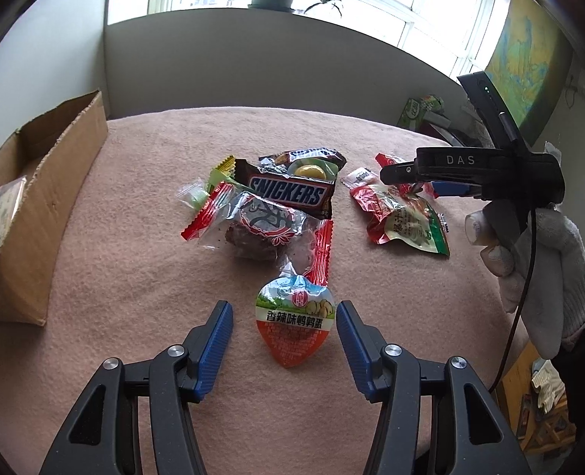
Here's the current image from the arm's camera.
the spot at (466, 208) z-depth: 0.262 metres
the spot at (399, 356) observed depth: 0.069 metres
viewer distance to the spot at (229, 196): 0.149 metres
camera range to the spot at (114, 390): 0.045 metres
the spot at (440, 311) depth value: 0.149 metres
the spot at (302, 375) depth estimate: 0.107 metres
